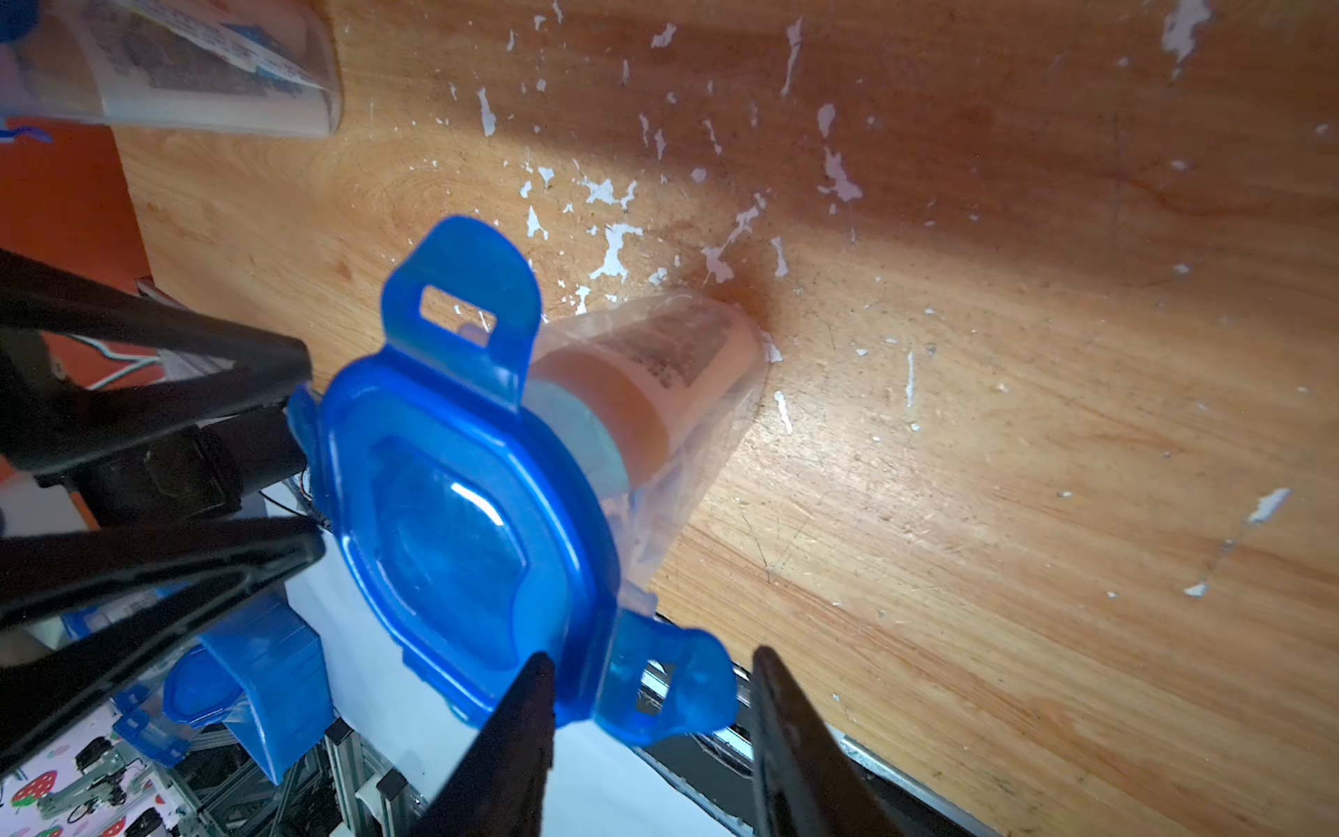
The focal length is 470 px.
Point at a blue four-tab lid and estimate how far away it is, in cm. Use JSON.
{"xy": [453, 495], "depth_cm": 10.0}
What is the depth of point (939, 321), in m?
0.170
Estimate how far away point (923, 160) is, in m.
0.158
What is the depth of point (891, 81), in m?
0.156
